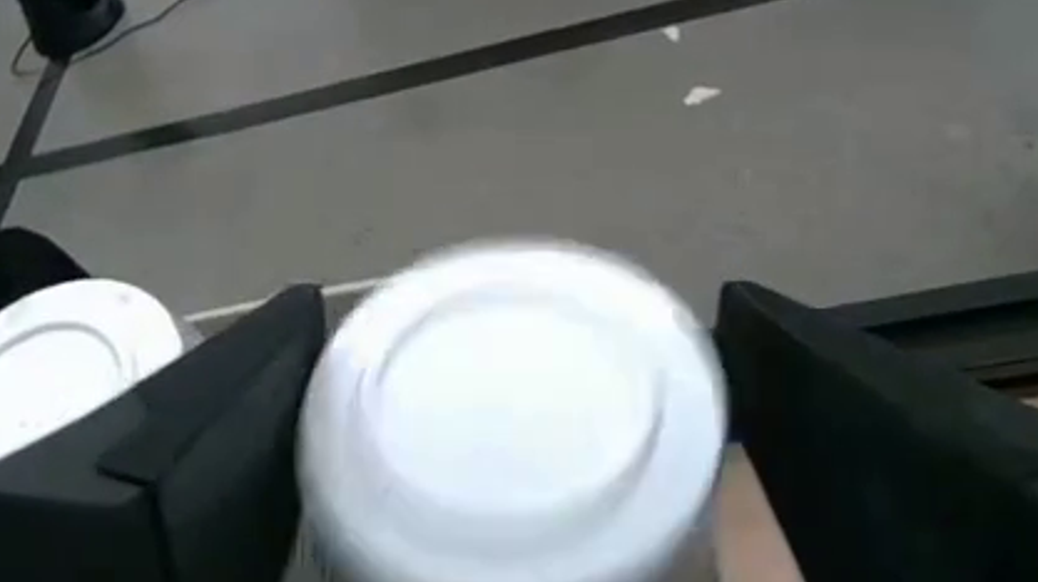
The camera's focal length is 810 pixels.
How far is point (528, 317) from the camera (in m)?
0.096
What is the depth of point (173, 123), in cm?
174.3
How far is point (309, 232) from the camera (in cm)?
142.2
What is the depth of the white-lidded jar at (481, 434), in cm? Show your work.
True span ~ 4.7 cm
Endpoints: (302, 434), (725, 434)
Apparent span = 725 - 302 = 423 px
Depth = focal length * true span / apparent span = 810 * 4.7 / 423 = 9.0 cm
